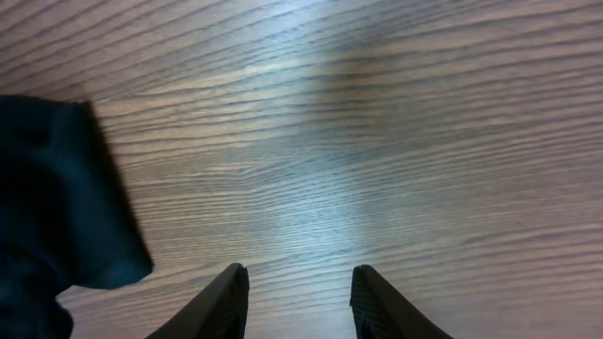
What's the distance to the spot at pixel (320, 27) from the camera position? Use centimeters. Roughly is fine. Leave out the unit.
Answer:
19
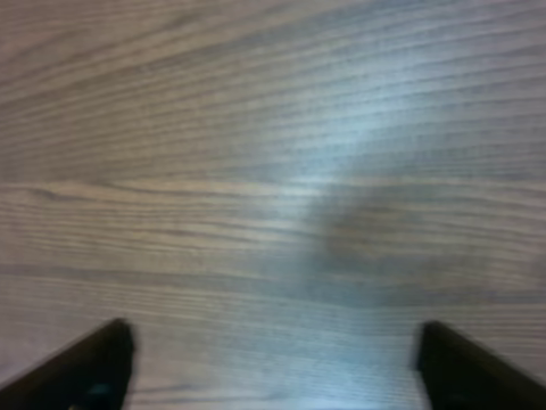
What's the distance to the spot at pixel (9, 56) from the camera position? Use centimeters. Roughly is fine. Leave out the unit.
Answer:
30
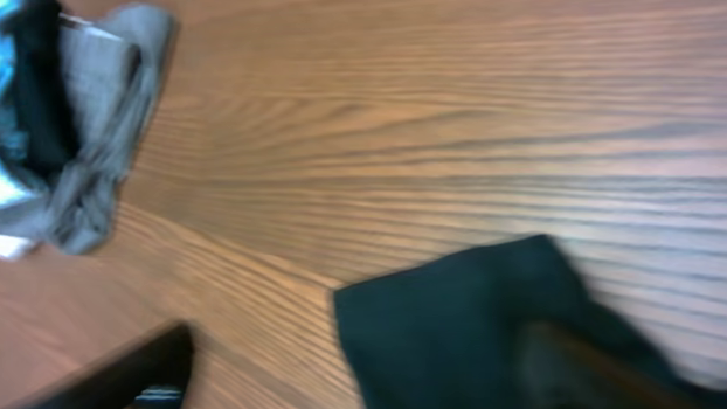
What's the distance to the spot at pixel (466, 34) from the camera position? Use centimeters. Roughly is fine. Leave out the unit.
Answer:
23
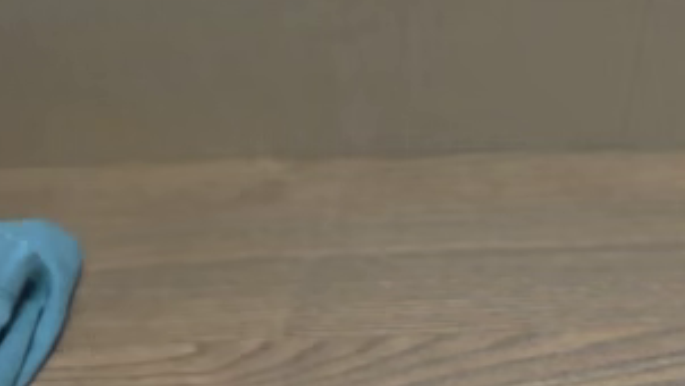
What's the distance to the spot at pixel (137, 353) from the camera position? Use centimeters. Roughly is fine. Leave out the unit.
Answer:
40
